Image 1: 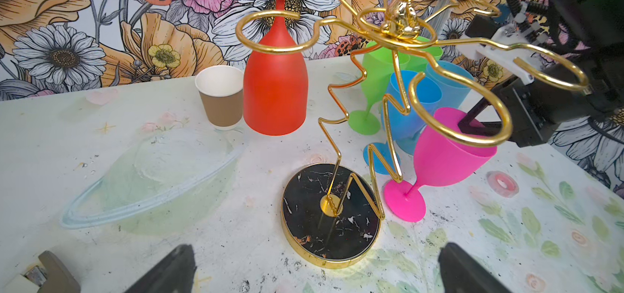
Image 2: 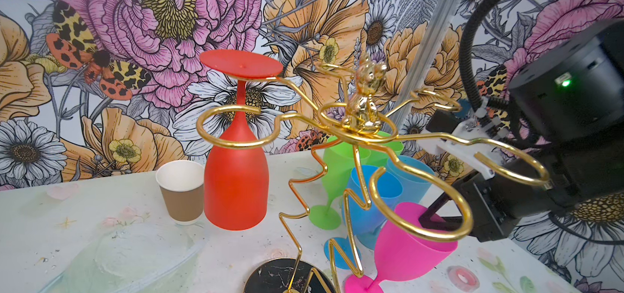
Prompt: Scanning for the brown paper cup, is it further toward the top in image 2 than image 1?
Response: no

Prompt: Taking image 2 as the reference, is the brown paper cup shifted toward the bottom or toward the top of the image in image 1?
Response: toward the top

